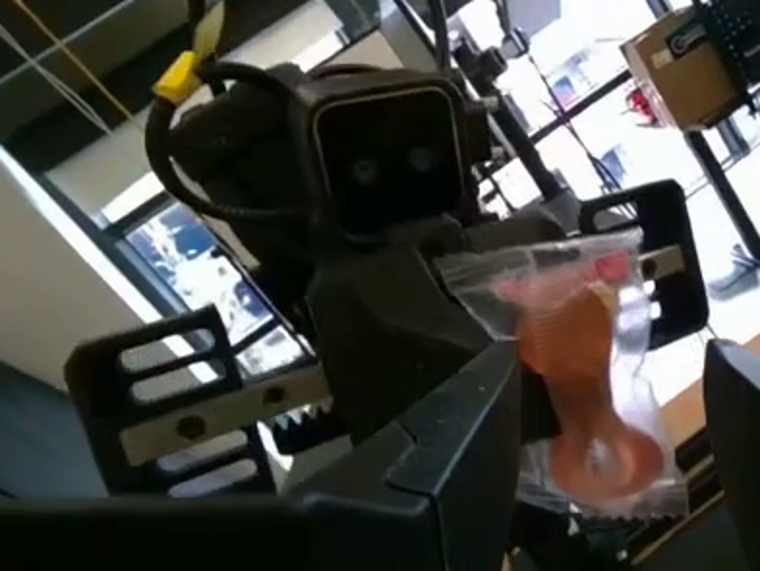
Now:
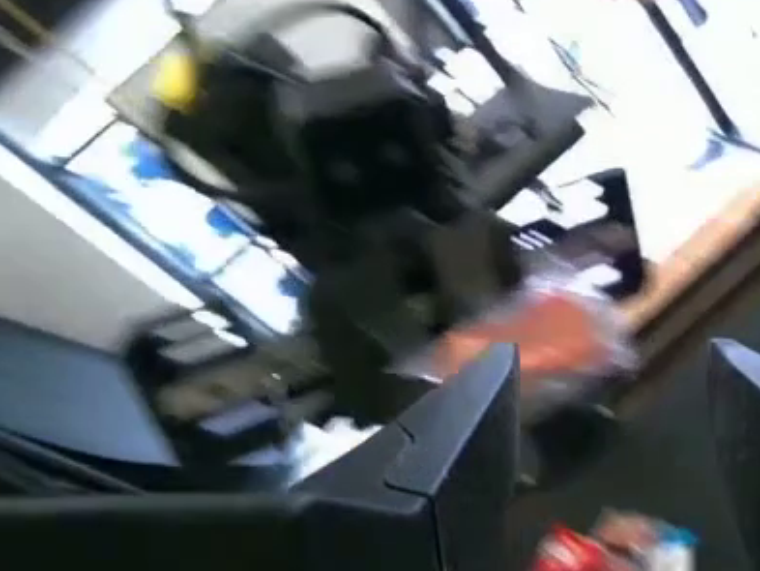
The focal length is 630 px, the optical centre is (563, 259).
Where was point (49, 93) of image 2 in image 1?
[124, 169]
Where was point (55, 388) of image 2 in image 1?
[60, 451]
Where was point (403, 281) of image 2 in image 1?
moved
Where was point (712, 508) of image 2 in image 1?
out of view
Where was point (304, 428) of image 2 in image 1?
out of view
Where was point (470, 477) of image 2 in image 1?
on the gripper
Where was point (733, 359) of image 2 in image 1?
on the gripper
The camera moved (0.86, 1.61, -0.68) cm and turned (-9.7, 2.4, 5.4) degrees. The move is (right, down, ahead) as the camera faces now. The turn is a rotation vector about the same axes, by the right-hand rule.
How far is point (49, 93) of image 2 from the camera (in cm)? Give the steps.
Same point in image 1: (124, 169)
Lens distortion: too large to triangulate
Estimated depth ≈ 308.2 cm
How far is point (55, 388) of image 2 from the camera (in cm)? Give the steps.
Same point in image 1: (60, 451)
Lens distortion: too large to triangulate
Estimated depth ≈ 273.9 cm
